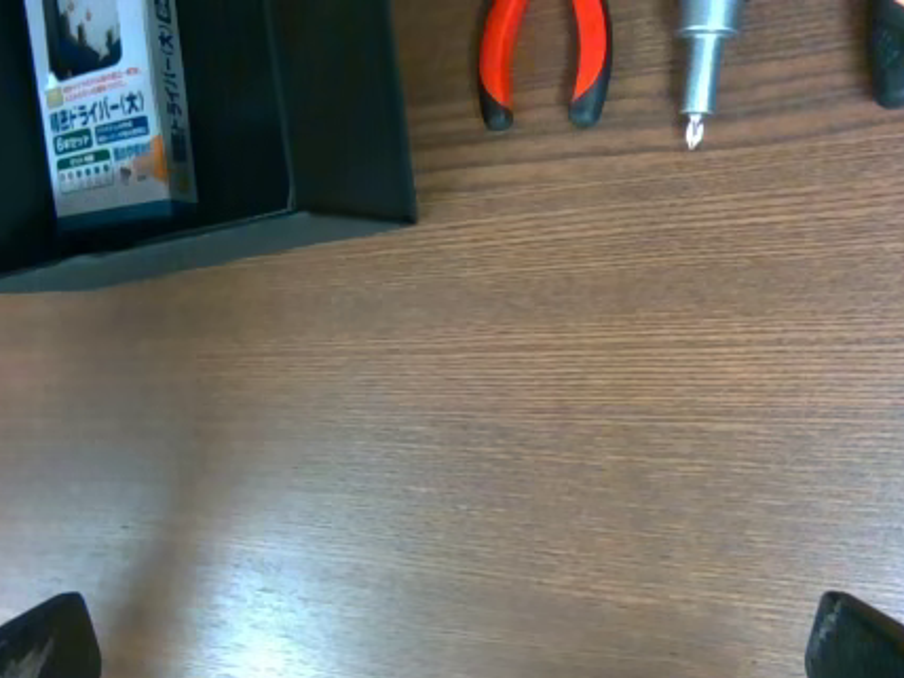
**Question:** in my own camera frame should I move up or down so I'm pointing straight at the pliers at pixel (497,53)
**Answer:** The answer is up.

**Question:** How far vertically does the box at pixel (102,41) sit from the gripper's forward line, in the gripper's own frame?
**Answer:** 0.083 meters up.

**Question:** Along the gripper's pointing direction, would the box at pixel (102,41) lie beyond a 0.55 meters advance?
**Answer:** No

**Question:** left or right of the gripper, the pliers at pixel (497,53)?
**Answer:** Right, no doubt.

**Question:** Tool tip moves 0.14 meters along its heading. Still short of the pliers at pixel (497,53) afterwards?
**Answer:** Yes

**Question:** Does the box at pixel (102,41) lie left or right of the jaws?
**Answer:** I'd say left.

